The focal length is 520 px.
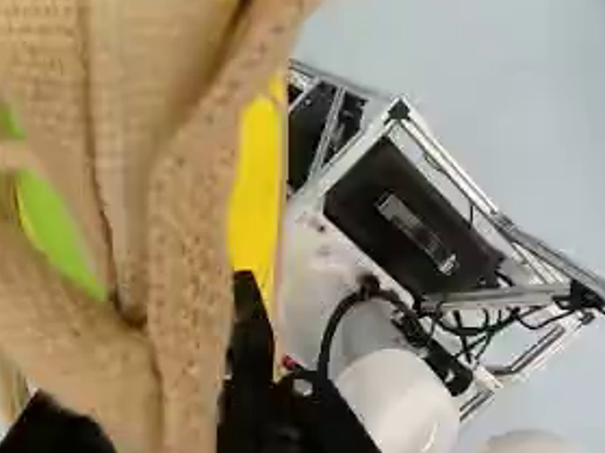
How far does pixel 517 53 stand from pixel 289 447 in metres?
1.398

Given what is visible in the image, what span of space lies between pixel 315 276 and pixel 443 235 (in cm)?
20.3

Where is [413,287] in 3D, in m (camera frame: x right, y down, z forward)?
(0.153, 0.083, 0.820)

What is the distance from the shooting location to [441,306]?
0.813m

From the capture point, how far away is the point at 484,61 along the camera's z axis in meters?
1.327

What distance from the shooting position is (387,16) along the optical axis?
121.0cm

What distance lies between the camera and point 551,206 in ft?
5.146

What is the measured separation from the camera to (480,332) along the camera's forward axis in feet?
2.966

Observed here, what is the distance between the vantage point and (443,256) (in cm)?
81.7

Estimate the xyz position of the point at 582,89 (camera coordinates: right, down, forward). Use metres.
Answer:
(0.684, -0.351, 1.447)

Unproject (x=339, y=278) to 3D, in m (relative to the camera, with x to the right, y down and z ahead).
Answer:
(0.045, 0.066, 0.728)

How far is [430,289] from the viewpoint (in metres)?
0.828

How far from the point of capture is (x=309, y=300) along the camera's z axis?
0.711m

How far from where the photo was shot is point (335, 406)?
0.429 ft
